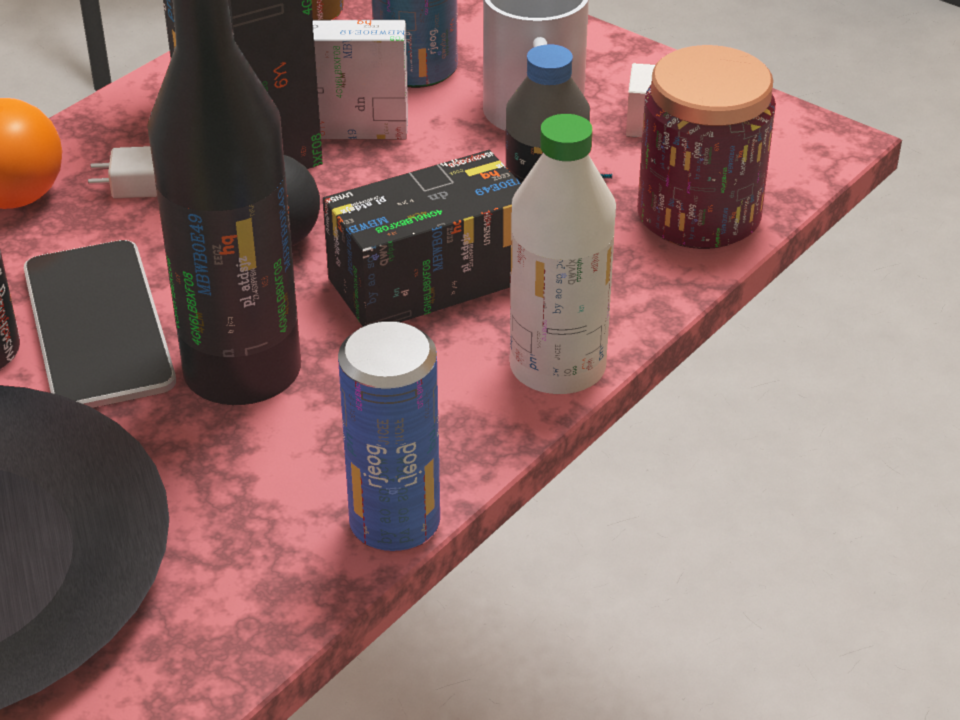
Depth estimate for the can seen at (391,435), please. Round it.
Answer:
0.97 meters
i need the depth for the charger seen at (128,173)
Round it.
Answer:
1.28 meters
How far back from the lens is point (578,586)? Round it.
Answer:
1.99 meters
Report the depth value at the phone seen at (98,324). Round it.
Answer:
1.18 meters
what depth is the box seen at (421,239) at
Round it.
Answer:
1.15 meters
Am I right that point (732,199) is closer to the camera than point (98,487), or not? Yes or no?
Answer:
no
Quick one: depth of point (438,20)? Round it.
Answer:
1.37 meters
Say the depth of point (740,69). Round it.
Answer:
1.21 meters
